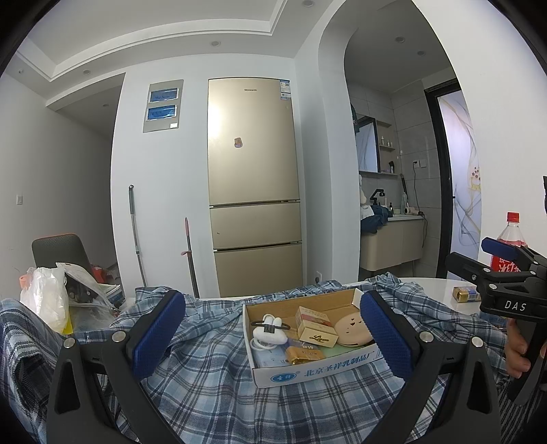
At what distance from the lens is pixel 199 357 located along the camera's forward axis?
0.273 metres

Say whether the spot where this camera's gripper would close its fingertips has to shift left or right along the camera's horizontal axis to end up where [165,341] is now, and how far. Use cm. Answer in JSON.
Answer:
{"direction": "left", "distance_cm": 5.0}

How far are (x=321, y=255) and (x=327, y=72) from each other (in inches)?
56.75

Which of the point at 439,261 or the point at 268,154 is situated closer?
the point at 268,154

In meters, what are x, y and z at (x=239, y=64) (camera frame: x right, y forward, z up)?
(-0.314, 1.483, 1.549)

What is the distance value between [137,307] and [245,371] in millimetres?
254

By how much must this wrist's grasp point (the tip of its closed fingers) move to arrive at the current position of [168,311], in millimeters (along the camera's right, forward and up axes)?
(-50, -44, -4)

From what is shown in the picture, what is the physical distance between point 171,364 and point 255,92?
4.405ft

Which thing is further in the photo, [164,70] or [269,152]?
[164,70]

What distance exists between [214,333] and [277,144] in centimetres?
107.8

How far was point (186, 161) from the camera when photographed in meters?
1.498

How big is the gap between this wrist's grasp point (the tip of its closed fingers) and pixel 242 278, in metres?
1.110

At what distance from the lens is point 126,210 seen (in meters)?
1.419

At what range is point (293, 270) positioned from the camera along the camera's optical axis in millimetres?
1263

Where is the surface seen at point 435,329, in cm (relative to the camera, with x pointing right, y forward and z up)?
(28.8, 25.9, -17.6)

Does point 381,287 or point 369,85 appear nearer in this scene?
point 381,287

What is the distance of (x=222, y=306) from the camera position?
440mm

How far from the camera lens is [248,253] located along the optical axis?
1189 millimetres

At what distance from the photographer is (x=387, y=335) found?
76 millimetres

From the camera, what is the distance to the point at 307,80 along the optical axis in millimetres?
1423

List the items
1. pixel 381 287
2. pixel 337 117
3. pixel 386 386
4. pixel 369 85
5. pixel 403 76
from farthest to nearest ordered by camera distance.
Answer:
pixel 369 85, pixel 403 76, pixel 337 117, pixel 381 287, pixel 386 386

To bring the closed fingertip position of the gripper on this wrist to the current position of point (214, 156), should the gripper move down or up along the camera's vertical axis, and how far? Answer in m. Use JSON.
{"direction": "up", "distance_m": 0.445}

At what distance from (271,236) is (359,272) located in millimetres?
1120

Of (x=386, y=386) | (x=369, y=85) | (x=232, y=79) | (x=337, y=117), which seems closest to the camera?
(x=386, y=386)

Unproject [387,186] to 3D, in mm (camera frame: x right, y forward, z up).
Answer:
(1199, 1951, 462)

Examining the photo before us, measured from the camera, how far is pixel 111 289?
0.409 metres

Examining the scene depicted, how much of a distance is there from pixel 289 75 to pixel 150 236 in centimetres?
191.9
